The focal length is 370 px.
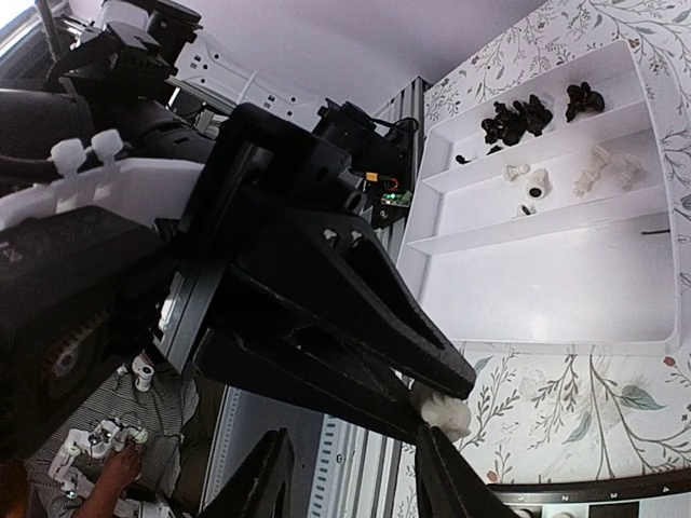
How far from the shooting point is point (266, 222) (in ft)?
0.32

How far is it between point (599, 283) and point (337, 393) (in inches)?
8.53

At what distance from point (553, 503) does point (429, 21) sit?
62.7cm

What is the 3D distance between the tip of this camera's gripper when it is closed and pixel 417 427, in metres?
0.02

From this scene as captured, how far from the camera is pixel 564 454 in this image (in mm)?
189

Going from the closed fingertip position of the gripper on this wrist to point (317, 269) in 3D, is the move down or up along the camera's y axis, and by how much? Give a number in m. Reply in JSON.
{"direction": "up", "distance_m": 0.049}

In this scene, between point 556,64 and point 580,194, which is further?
point 556,64

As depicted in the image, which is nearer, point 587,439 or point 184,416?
point 587,439

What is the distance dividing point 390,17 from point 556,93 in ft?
1.10

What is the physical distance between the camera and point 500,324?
0.28 meters

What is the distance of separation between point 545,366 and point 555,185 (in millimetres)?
156

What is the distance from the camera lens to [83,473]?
72.0cm

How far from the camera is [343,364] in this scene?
114 millimetres

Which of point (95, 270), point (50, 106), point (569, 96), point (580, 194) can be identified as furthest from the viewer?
point (569, 96)

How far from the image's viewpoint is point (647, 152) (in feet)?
0.70

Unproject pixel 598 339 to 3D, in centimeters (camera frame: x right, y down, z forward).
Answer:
(17.0, 5.6, 20.5)

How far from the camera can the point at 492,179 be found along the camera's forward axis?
356 millimetres

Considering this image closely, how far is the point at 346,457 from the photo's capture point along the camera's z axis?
35.9cm

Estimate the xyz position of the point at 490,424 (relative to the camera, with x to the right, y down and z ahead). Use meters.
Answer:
(0.110, 0.129, 0.248)

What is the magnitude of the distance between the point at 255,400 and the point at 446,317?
0.43m

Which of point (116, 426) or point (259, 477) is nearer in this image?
point (259, 477)

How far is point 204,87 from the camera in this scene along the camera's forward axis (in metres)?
0.39

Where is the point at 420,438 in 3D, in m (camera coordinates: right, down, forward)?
(0.020, 0.050, 0.091)

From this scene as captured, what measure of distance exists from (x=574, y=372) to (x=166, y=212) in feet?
0.84

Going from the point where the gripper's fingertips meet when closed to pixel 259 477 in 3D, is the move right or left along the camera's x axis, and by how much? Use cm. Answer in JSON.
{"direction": "left", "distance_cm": 2.0}

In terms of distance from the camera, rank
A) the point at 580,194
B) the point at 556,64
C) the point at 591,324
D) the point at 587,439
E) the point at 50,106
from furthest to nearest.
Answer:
1. the point at 556,64
2. the point at 580,194
3. the point at 591,324
4. the point at 587,439
5. the point at 50,106

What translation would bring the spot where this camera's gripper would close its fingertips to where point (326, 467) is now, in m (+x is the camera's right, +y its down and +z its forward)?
(-0.025, 0.191, 0.283)
